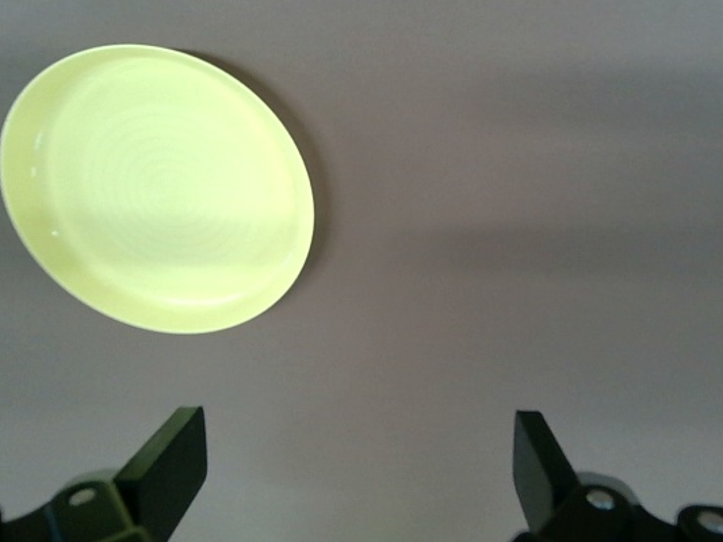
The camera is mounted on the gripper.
- Need to align with the yellow plate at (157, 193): what's my horizontal and vertical correction?
- left: 140 mm, up: 65 mm
- how far till the fingertips are even with the yellow plate
- 174 mm
